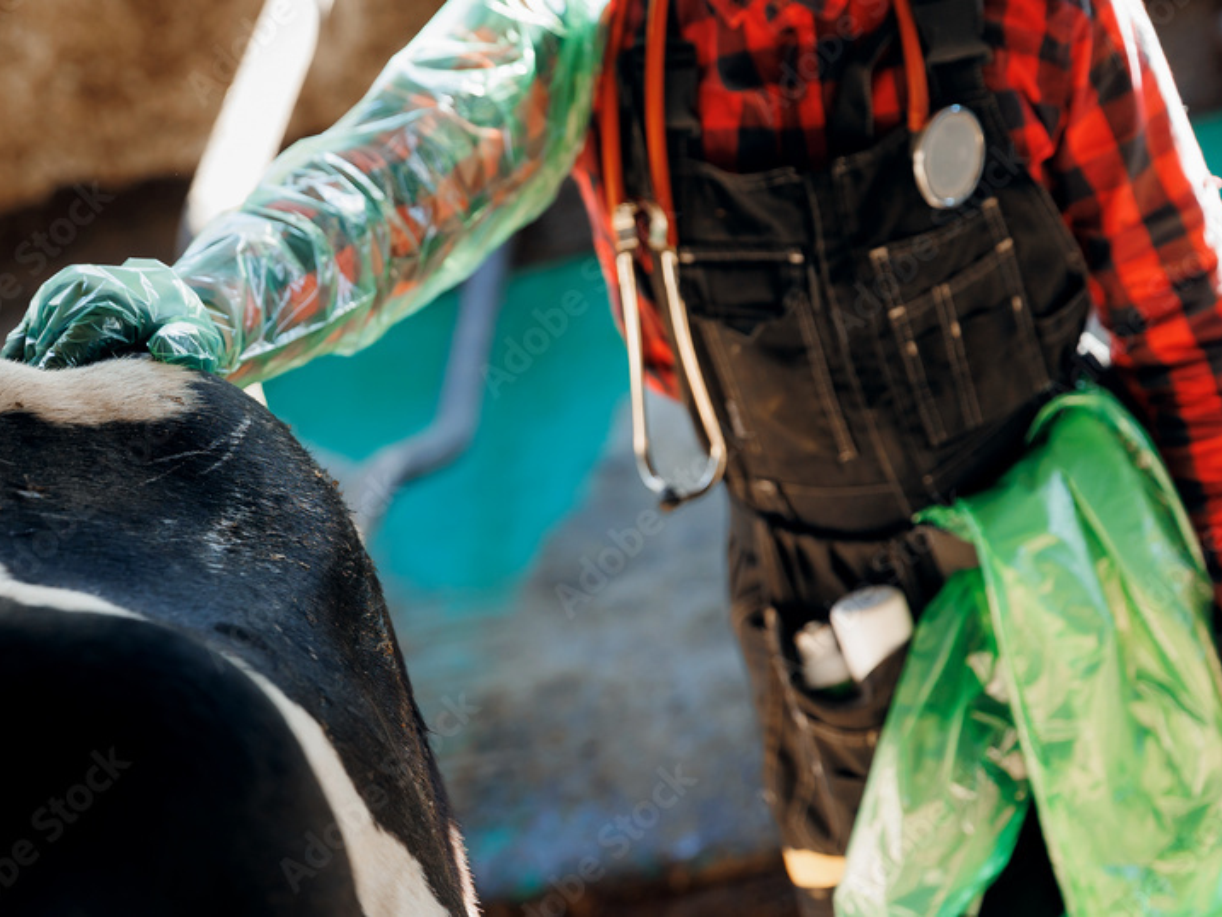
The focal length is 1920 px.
Range to the green glove @ (116, 319)? Tell me briefly. Depth: 0.99 metres.
Compute the norm of the vector from pixel (326, 299) to the green glove @ (116, 319). Tell me briefly. Somewhere around 0.21 metres.
Does pixel (326, 299) fall at a range of less than 2 metres from the camera? Yes or no? Yes
what is distance between pixel (1110, 425) and pixel (1103, 84)
Tell me briefly. Just about 0.23 metres.
Find out if pixel (1110, 425) is farther than 2.3 metres from the camera
Yes or no? No
Quick one: depth of pixel (409, 157)? Tell me briefly. 1.22 metres, roughly.
